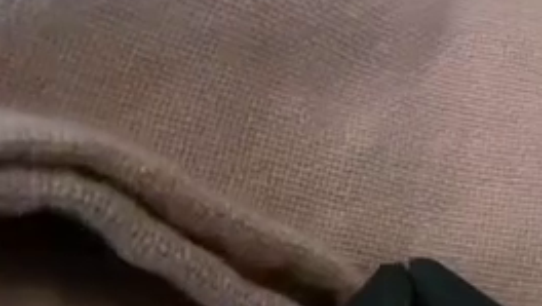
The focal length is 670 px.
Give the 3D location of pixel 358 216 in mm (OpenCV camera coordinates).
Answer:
(15, 11, 113)

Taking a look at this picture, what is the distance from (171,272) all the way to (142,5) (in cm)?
4.5

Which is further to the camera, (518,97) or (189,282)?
(518,97)

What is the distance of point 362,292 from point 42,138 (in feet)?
0.166

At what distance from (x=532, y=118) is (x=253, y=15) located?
57 millimetres

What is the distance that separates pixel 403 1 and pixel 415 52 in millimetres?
11

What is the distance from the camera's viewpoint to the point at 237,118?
11.5 centimetres

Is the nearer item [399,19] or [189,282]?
[189,282]

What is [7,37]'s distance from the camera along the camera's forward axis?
108 millimetres

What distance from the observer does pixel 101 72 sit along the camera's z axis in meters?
0.112

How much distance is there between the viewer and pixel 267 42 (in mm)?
118

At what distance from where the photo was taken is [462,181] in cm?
11.8

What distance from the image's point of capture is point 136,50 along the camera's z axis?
0.114 m

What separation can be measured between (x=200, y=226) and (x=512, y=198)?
5.7cm

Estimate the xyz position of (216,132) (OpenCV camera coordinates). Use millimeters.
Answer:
(-9, -3, 114)

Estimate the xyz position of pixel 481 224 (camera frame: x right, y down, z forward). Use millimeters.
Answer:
(38, 13, 116)

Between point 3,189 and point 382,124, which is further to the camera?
point 382,124

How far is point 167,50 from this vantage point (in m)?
0.115

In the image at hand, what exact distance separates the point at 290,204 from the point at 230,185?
10 mm

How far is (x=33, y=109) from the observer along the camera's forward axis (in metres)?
0.108

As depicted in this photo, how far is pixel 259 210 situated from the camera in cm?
11.0
